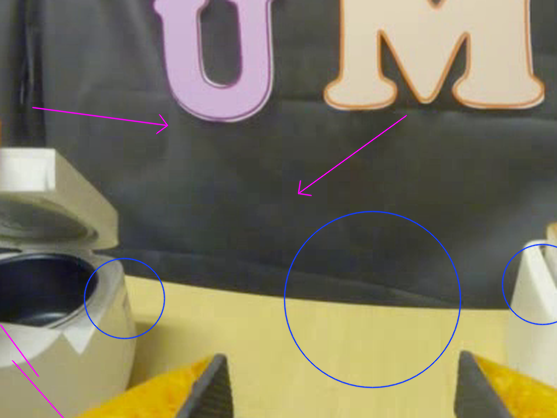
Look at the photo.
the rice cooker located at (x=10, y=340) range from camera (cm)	30.6
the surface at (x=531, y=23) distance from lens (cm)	61.4
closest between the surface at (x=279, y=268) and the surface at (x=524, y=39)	surface at (x=524, y=39)
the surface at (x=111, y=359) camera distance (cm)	42.3
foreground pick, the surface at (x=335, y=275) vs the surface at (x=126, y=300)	surface at (x=126, y=300)
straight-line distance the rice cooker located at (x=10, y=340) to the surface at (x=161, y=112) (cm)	67.1
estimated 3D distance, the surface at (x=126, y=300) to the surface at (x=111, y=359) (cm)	10.7
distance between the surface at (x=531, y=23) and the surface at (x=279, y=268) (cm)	71.0
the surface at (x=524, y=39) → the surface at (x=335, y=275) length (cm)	61.1
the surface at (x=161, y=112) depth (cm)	88.5
